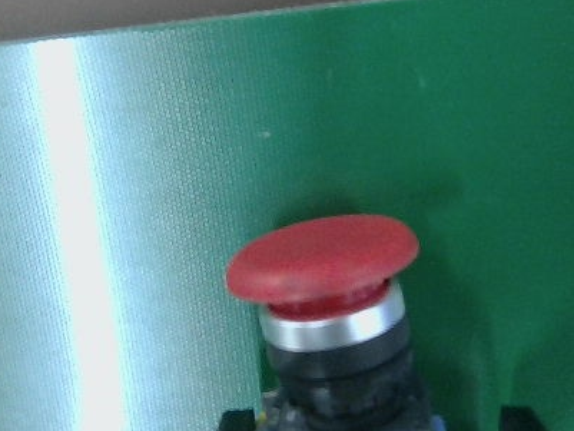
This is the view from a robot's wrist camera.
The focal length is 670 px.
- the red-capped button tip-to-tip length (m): 0.04
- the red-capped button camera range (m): 0.12
